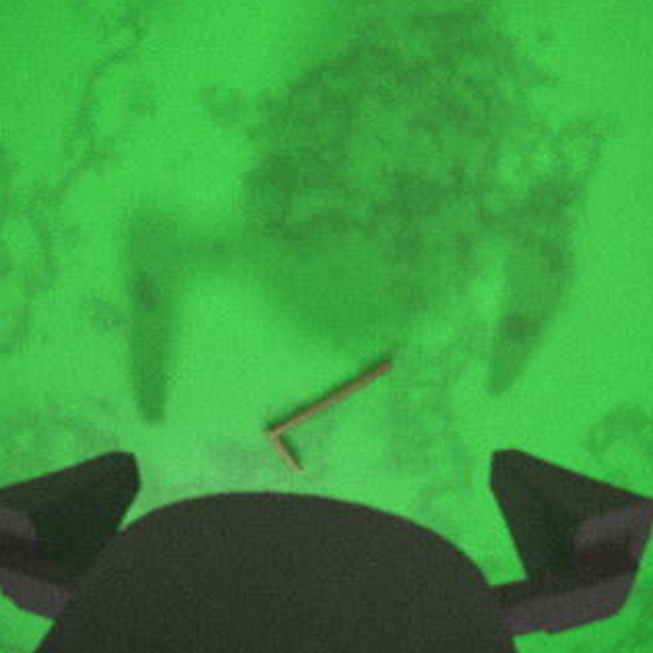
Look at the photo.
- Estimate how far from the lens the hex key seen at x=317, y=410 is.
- Approximately 12.4 centimetres.
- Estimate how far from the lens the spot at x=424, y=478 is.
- Approximately 13.2 centimetres.
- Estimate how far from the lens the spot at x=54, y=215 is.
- Approximately 11.6 centimetres.
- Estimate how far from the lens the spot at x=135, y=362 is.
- Approximately 12.4 centimetres.
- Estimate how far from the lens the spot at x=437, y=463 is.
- Approximately 13.1 centimetres.
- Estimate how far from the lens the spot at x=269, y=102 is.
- Approximately 11.4 centimetres.
